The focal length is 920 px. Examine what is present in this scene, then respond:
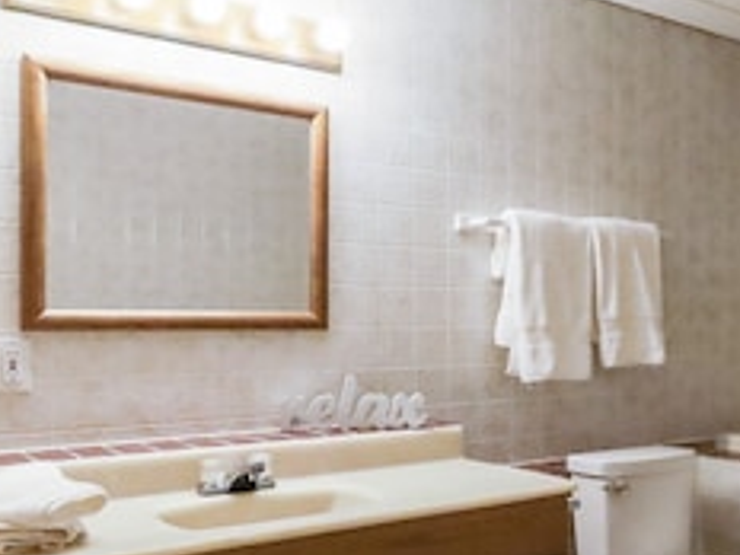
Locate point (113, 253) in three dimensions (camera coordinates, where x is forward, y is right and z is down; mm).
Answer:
(2226, -547, -46)

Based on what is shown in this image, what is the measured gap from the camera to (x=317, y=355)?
2433 mm

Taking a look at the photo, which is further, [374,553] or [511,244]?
[511,244]

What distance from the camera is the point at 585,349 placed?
2672 millimetres

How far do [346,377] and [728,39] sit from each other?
77.9 inches

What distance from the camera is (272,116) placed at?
241cm

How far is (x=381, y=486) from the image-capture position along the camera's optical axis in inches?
82.0

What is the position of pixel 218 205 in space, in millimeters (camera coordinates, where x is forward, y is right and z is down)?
(2345, -340, -166)

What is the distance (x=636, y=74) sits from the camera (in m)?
3.03

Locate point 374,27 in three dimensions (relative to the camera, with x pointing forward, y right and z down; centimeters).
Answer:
(256, 3, -67)

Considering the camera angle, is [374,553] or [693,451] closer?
[374,553]

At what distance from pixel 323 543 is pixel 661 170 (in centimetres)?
194

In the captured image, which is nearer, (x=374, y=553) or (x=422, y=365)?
(x=374, y=553)

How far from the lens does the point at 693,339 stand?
3104 millimetres

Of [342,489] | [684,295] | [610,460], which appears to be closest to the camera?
[342,489]

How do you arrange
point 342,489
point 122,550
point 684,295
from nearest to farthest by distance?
point 122,550, point 342,489, point 684,295

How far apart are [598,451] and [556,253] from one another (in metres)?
0.67

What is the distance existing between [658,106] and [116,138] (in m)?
1.78

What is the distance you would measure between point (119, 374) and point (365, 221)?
73 centimetres

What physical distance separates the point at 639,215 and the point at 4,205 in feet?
6.11

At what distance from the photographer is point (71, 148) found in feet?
7.23

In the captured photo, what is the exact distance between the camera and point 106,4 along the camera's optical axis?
2239 mm

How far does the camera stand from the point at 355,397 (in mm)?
2405
